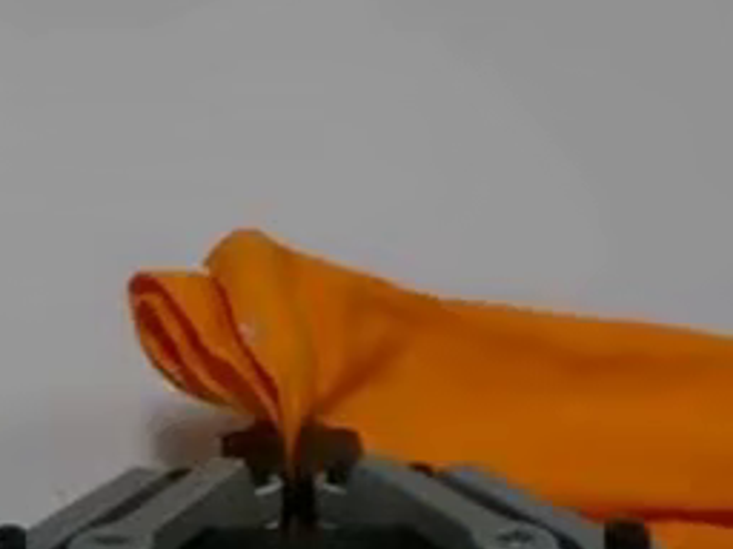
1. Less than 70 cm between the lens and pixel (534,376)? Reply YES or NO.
YES.
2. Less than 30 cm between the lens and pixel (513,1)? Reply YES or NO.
NO.
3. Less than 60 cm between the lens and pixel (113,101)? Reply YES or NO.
YES.
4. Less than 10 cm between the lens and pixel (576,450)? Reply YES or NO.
NO.
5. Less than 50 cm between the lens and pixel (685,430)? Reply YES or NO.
YES.
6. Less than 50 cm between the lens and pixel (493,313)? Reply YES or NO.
YES.
